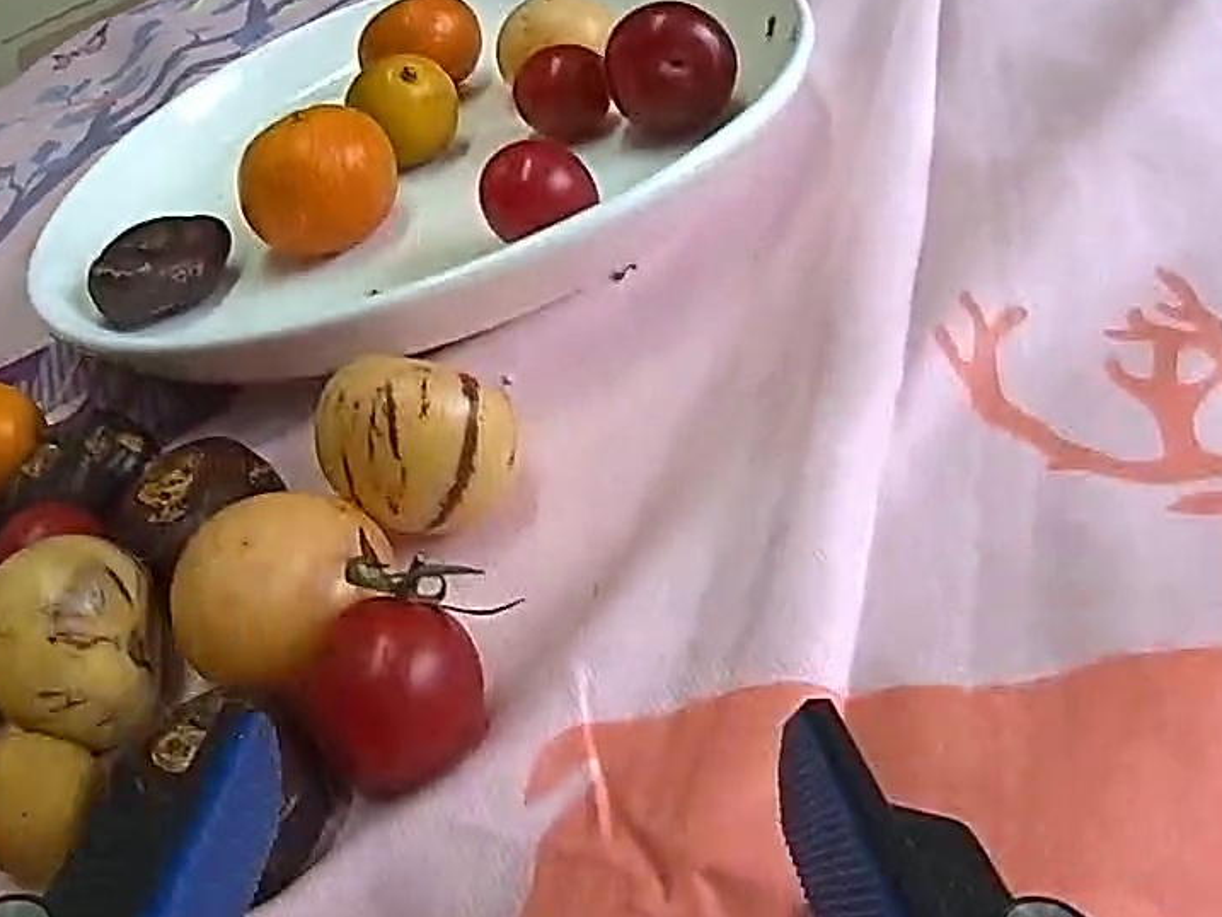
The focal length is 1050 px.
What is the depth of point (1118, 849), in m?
0.118
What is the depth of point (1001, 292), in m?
0.209
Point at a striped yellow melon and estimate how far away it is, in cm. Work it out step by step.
Pixel: (418, 442)
Edges: (312, 431), (514, 471)
Apparent span = sqrt((514 - 312)^2 + (471 - 431)^2) = 206 px
Physical span ≈ 4.0 cm
Depth = focal length * physical span / apparent span = 1050 * 4.0 / 206 = 20.4 cm
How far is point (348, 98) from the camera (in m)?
0.326
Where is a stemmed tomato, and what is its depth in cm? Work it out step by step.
Pixel: (392, 694)
Edges: (340, 614), (448, 771)
Apparent span = sqrt((448 - 340)^2 + (771 - 614)^2) = 191 px
Physical span ≈ 3.0 cm
Depth = focal length * physical span / apparent span = 1050 * 3.0 / 191 = 16.5 cm
